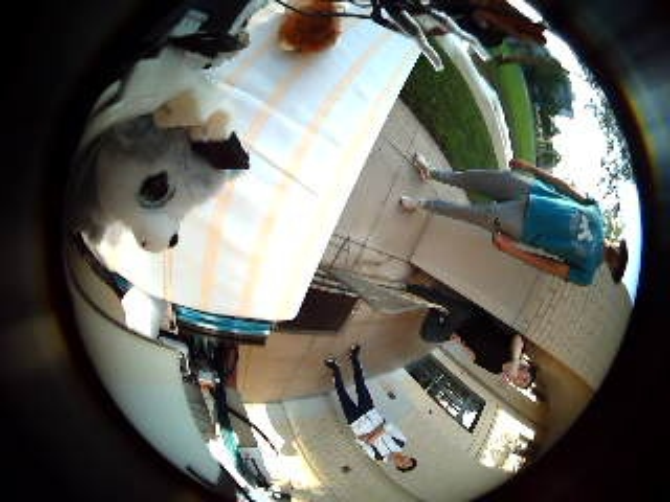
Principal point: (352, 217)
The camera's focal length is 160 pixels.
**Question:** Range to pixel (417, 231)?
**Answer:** 159.1 centimetres

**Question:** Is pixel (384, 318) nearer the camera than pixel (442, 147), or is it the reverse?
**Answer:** pixel (442, 147)

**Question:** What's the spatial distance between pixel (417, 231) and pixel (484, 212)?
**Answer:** 82.6 centimetres

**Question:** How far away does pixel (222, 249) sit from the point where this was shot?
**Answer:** 17.0 centimetres

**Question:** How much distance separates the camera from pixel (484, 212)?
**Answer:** 78.3 centimetres

